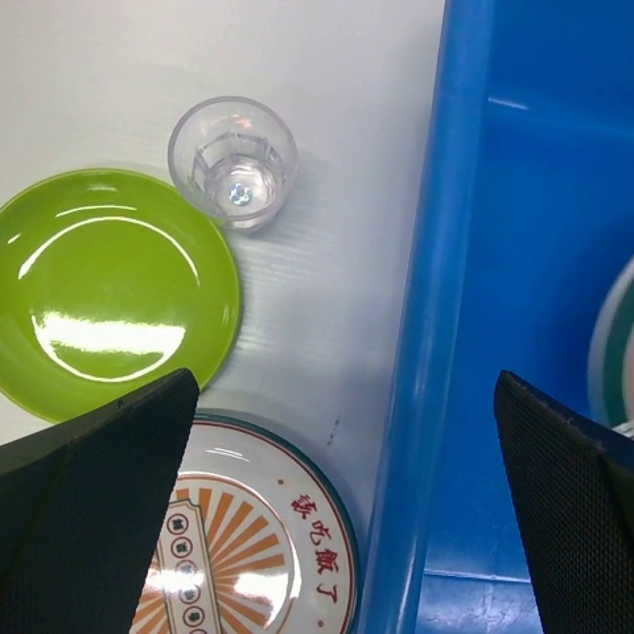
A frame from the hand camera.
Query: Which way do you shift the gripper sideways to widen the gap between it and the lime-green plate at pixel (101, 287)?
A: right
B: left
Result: A: right
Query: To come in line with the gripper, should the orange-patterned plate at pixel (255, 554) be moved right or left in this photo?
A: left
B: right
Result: B: right
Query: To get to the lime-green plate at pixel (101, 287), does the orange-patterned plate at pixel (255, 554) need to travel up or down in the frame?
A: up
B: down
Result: A: up
